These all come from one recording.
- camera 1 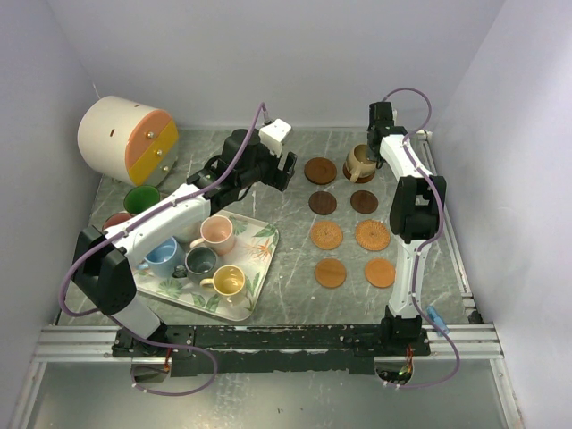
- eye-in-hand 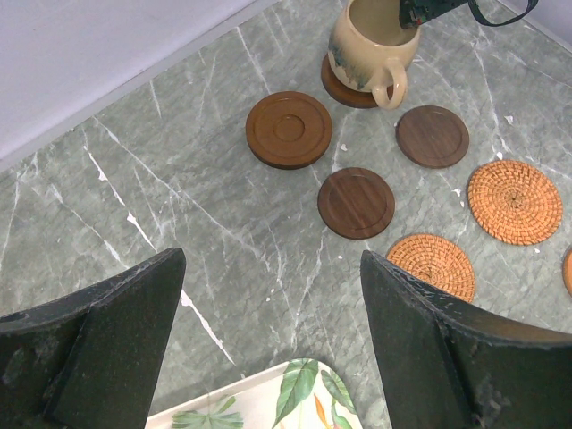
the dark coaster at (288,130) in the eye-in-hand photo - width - 4.3 inches
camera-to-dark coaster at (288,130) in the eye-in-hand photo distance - 17.5 inches
